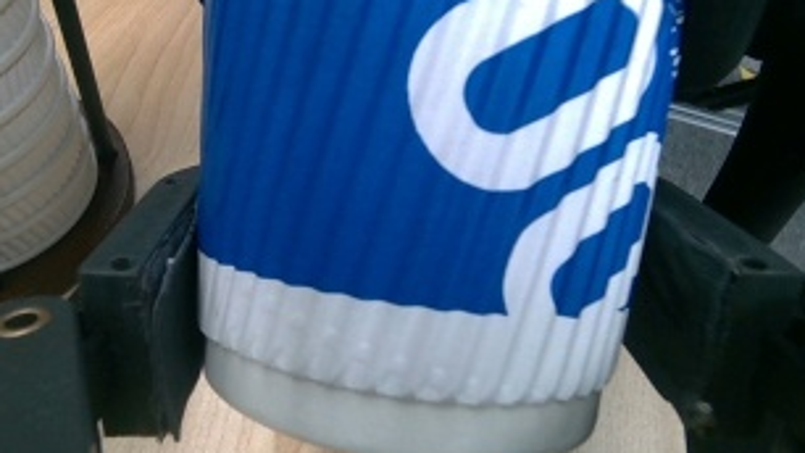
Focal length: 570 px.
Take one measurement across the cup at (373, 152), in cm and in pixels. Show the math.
Physical size: about 5.3 cm
Opposite edges: (204, 148), (657, 161)
Apparent size = sqrt((657 - 204)^2 + (161 - 148)^2) = 453 px
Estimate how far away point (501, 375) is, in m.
0.062
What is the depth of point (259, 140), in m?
0.062
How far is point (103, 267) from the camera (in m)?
0.069
